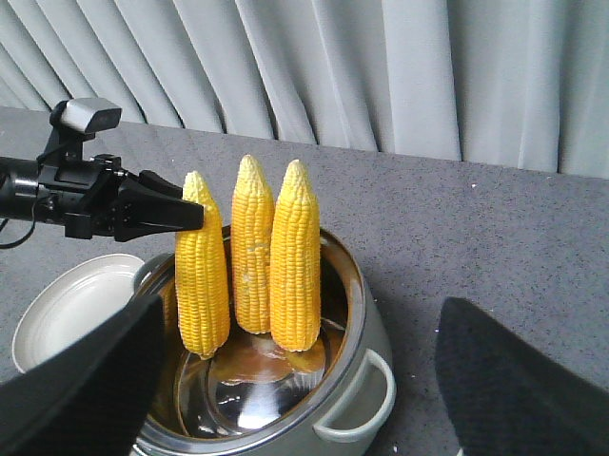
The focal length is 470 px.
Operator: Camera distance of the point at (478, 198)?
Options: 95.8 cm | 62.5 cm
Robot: 62.5 cm
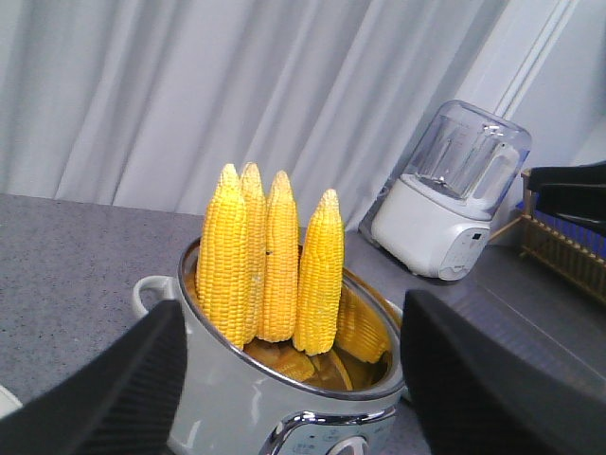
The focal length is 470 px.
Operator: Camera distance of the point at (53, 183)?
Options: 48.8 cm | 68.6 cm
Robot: 68.6 cm
